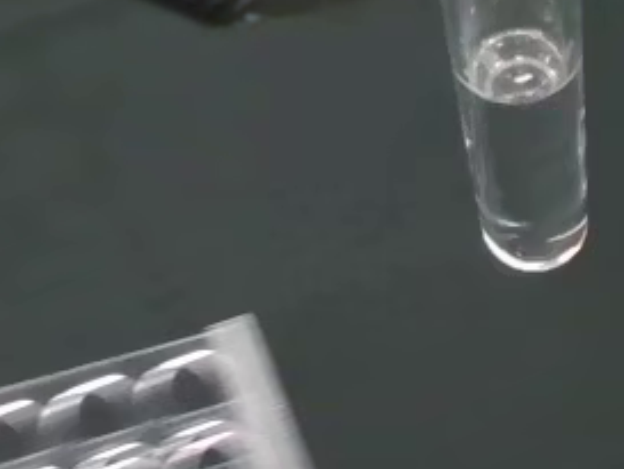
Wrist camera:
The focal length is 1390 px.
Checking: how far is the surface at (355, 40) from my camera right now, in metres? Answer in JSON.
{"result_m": 0.521}
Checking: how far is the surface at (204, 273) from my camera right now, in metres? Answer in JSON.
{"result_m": 0.454}
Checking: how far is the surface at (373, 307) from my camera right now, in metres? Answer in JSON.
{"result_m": 0.444}
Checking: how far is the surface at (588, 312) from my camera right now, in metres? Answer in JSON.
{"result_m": 0.441}
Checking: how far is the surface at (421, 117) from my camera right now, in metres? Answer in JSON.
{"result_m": 0.495}
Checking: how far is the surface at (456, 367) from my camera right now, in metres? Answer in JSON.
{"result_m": 0.429}
